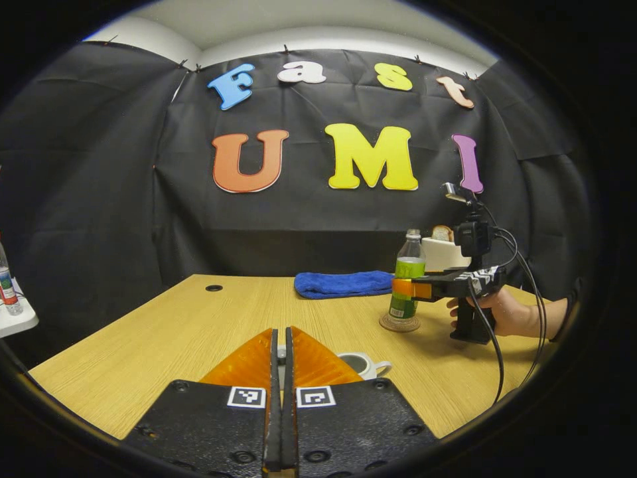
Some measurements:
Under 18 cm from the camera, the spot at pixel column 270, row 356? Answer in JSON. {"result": true}
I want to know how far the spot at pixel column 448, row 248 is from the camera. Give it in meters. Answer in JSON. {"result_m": 0.556}
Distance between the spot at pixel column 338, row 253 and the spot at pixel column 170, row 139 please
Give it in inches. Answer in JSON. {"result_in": 36.0}
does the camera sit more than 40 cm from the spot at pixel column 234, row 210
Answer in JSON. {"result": true}
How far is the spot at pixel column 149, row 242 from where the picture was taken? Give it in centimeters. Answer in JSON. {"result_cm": 65.0}
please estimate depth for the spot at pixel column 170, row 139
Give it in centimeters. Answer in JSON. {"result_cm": 66.9}
